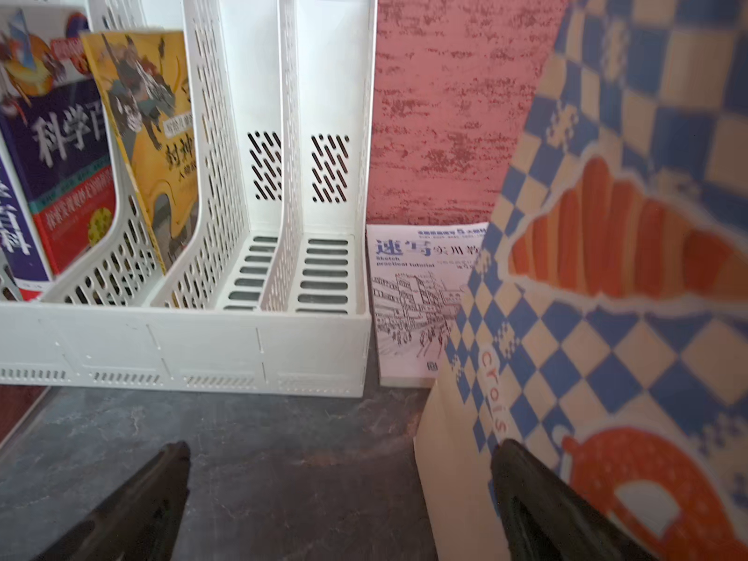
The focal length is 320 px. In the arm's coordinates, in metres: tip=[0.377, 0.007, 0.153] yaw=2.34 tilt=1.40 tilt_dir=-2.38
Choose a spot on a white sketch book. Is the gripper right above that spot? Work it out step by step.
White sketch book: pixel (410, 301)
Spot straight below the gripper: below the image
Gap right in the image ~ 0.084 m
Gap up in the image ~ 0.228 m
Image right, in the arm's axes = (cos(yaw), sin(yaw)) = (cos(2.34), sin(2.34)) = (-0.696, 0.718)
Image up, in the arm's axes = (-sin(yaw), cos(yaw)) = (-0.718, -0.696)
Move = gap right * image right + gap up * image up = 0.084 * (-0.696, 0.718) + 0.228 * (-0.718, -0.696) = (-0.222, -0.098) m
Target = tip + move = (0.377, 0.007) + (-0.222, -0.098) = (0.155, -0.091) m
Length of the move = sqrt((-0.222)**2 + (-0.098)**2) = 0.243 m
Lined up (within 0.02 m)? 0.243 >= 0.02, so no
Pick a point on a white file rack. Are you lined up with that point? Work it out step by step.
White file rack: pixel (168, 339)
Spot straight below the gripper: below the image
Gap right in the image ~ -0.127 m
Gap up in the image ~ 0.117 m
Image right, in the arm's axes = (cos(yaw), sin(yaw)) = (cos(2.34), sin(2.34)) = (-0.696, 0.718)
Image up, in the arm's axes = (-sin(yaw), cos(yaw)) = (-0.718, -0.696)
Move = gap right * image right + gap up * image up = -0.127 * (-0.696, 0.718) + 0.117 * (-0.718, -0.696) = (0.004, -0.173) m
Target = tip + move = (0.377, 0.007) + (0.004, -0.173) = (0.381, -0.166) m
Length of the move = sqrt(0.004**2 + (-0.173)**2) = 0.173 m
Lined up (within 0.02 m)? 0.173 >= 0.02, so no
